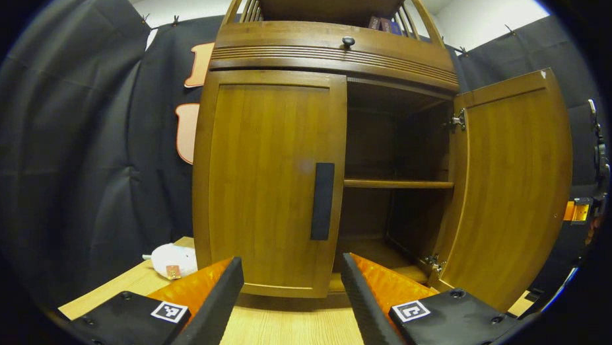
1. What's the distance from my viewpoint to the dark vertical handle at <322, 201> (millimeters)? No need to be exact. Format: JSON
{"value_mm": 353}
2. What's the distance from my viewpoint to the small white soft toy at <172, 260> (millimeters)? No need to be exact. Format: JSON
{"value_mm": 455}
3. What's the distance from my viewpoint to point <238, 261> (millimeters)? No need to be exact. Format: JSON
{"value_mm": 138}
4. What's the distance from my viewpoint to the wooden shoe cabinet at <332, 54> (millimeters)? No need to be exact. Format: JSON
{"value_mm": 368}
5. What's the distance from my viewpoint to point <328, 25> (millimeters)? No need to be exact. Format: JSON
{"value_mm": 369}
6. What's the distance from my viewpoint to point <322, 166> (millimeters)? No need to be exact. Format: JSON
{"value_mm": 347}
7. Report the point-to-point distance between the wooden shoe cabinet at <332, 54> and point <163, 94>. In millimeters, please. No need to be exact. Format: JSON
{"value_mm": 922}
